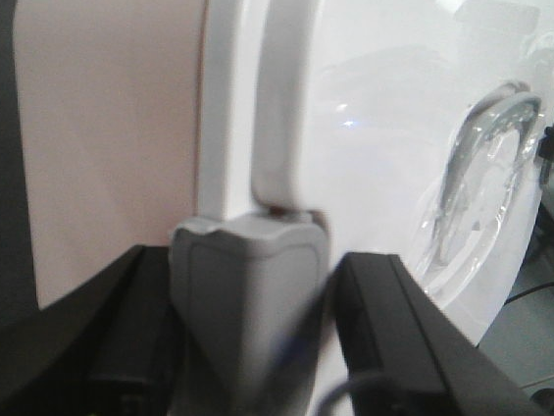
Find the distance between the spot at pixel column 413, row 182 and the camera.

6.2 inches from the camera.

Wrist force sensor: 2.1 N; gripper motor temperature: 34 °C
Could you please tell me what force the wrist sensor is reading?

2.1 N

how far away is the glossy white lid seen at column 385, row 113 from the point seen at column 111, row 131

Close to 2.6 inches.

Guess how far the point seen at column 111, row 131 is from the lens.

Maybe 4.2 inches.

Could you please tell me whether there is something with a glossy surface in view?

Yes, there is.

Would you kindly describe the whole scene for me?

A glossy white object with a curved surface fills much of the view, with a shiny rounded feature towards the right and a pale beige flat surface on the left. At the bottom, a blurry grey block and dark parts, likely belonging to the gripper, are very close to the camera. The background at the edges is dark.

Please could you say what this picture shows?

It shows a close-up of a shiny white object beside a pale beige surface, with blurry grey and black parts in the foreground.

